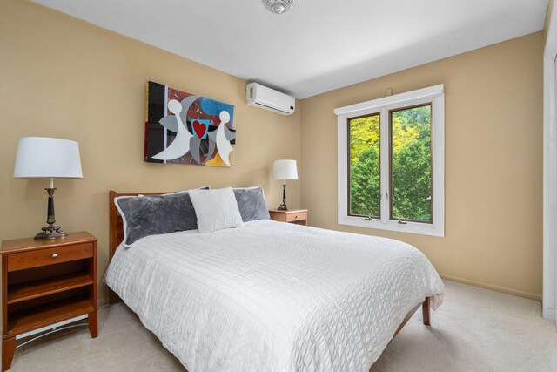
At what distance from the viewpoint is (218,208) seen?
8.40 ft

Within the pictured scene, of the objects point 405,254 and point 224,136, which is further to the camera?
point 224,136

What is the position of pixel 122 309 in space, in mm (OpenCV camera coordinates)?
(-1392, 1101, 2330)

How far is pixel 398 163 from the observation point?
137 inches

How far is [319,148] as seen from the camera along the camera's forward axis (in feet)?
14.0

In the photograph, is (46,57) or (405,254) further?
(46,57)

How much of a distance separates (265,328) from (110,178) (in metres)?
2.21

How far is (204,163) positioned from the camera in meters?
3.11

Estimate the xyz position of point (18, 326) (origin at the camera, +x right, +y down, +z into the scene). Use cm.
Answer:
(-166, 90, 167)

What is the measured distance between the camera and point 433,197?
312cm

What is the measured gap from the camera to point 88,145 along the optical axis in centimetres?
235

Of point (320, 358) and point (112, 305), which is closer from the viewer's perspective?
point (320, 358)

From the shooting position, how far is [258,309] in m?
1.07

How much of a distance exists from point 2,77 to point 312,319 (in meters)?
2.74

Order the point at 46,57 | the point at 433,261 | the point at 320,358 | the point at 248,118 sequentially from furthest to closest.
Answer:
1. the point at 248,118
2. the point at 433,261
3. the point at 46,57
4. the point at 320,358

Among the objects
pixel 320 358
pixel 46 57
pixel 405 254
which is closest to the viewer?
pixel 320 358

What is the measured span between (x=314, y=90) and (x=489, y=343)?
354 centimetres

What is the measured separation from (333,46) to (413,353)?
9.09 feet

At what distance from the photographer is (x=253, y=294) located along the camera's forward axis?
115cm

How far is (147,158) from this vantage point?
2646mm

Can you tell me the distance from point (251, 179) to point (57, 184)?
2135 mm

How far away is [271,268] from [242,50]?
7.83 ft

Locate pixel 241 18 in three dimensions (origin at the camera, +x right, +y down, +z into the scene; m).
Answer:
(-0.32, -1.45, 2.27)
